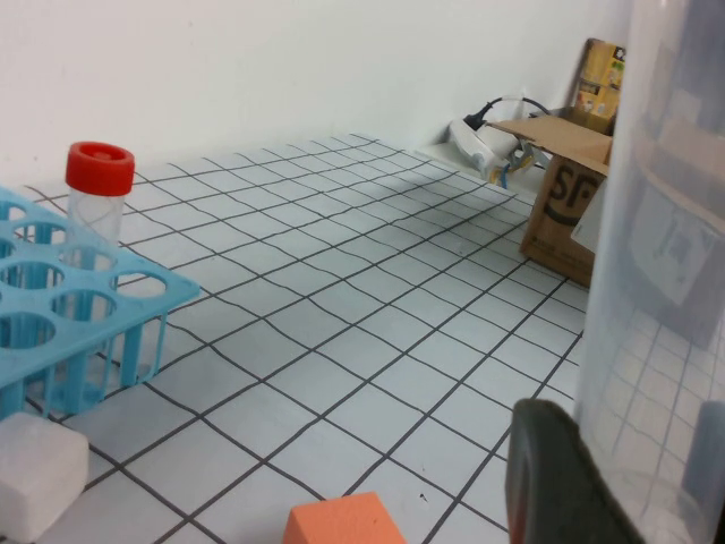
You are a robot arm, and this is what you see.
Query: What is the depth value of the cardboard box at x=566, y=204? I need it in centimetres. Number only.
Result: 59.7
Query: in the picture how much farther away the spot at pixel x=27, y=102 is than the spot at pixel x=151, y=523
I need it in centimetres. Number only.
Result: 22.0
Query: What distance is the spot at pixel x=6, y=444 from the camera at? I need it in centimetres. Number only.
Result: 24.4
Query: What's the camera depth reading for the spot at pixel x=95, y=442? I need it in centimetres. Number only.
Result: 29.6
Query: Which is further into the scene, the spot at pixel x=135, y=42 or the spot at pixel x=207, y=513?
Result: spot at pixel x=135, y=42
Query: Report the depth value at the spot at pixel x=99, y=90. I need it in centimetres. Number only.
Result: 54.0
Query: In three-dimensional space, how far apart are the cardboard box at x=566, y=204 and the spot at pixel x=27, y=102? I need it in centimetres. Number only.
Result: 42.9
